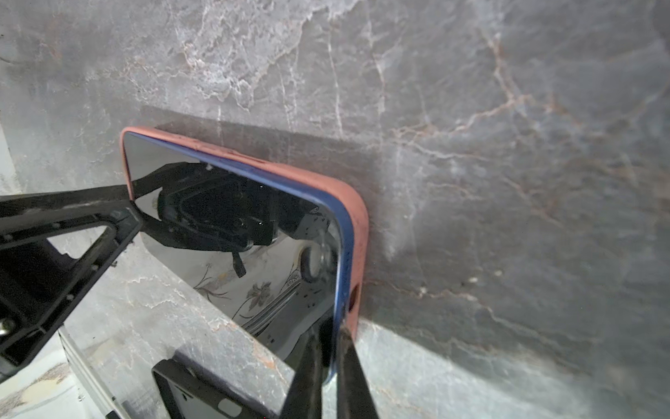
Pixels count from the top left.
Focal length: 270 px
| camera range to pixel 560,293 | 7.1 centimeters |
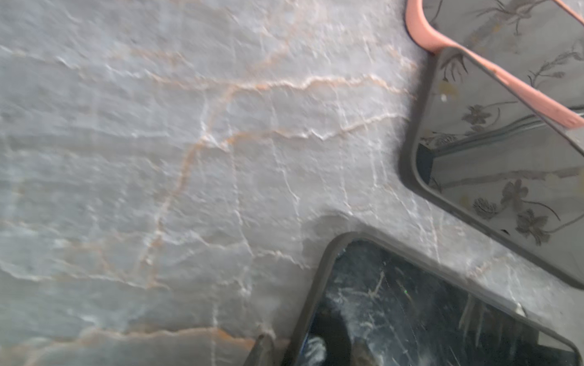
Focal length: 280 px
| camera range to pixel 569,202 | 14.7 centimeters |
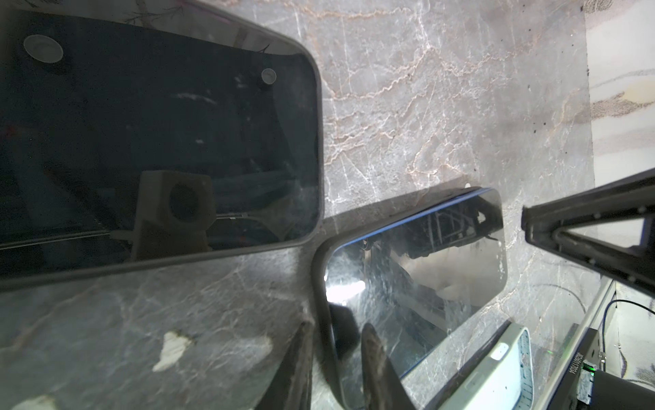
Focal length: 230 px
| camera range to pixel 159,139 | 6.5 centimeters |
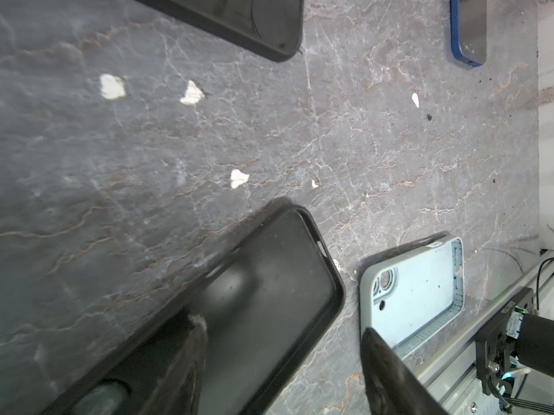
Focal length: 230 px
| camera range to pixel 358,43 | 16.1 centimeters |
